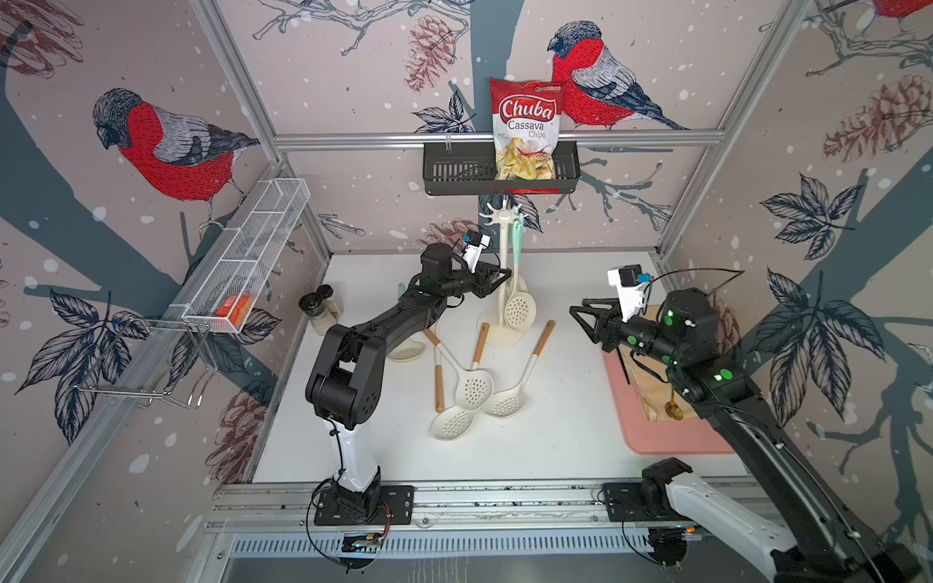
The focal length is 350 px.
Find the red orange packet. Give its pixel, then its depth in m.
(236, 308), 0.668 m
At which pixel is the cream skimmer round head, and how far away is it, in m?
(456, 422), 0.848 m
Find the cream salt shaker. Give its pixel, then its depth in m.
(334, 308), 1.027 m
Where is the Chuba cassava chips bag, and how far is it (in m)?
(527, 115), 0.830 m
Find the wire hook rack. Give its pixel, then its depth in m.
(152, 360), 0.573 m
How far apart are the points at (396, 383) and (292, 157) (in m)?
0.696
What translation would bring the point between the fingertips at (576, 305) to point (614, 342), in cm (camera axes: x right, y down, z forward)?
4.5, 5.9, -7.4
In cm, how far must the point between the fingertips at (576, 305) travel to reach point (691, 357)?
21.6
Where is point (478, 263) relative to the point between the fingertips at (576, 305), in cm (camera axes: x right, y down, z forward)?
-18.9, -8.7, 11.0
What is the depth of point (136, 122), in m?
0.603
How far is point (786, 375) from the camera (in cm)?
79.3
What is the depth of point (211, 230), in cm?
77.0
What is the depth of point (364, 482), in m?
0.622
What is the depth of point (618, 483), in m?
0.768
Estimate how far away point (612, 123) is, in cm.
95.6
